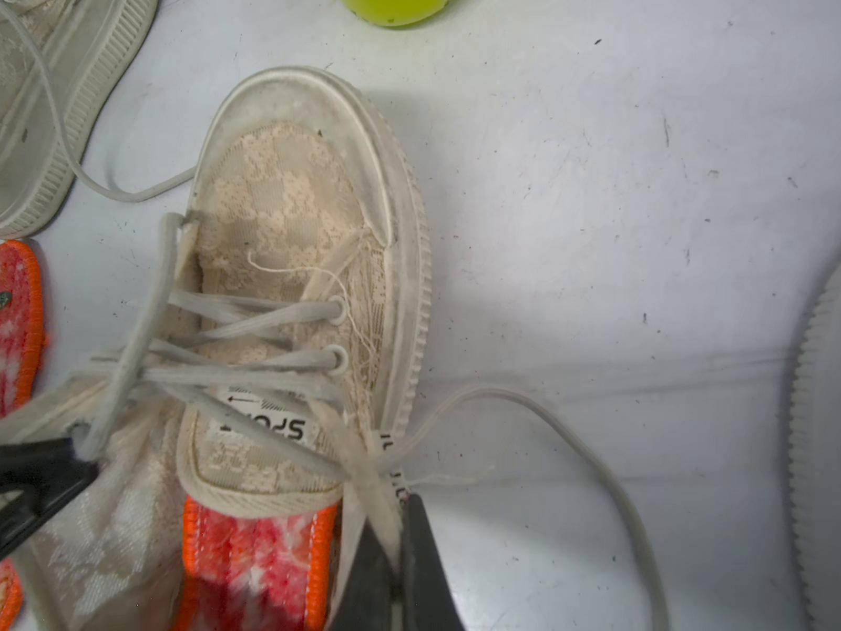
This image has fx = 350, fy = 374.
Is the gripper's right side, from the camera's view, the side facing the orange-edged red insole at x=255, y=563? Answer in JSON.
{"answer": "no"}

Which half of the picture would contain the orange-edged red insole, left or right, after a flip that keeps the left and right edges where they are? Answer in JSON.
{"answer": "left"}

